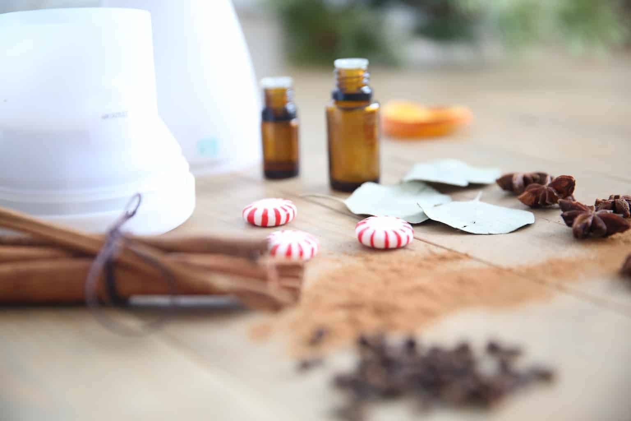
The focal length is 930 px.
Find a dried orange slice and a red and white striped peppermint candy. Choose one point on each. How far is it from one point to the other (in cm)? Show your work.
Dried orange slice: at (422, 119), depth ≈ 60.7 cm
Red and white striped peppermint candy: at (384, 232), depth ≈ 38.0 cm
Gap in the image plane ≈ 8.0 cm
Depth gap = 60.7 − 38.0 = 22.7 cm
Total distance = √(gap in the image plane² + depth gap²) = √(8.0² + 22.7²) = 24.1 cm
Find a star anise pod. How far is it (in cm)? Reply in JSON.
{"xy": [548, 192], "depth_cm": 42.1}
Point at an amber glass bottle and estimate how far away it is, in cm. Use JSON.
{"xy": [353, 127], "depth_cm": 44.7}
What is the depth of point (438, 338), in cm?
31.9
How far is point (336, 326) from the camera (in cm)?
32.7
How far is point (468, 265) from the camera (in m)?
0.367
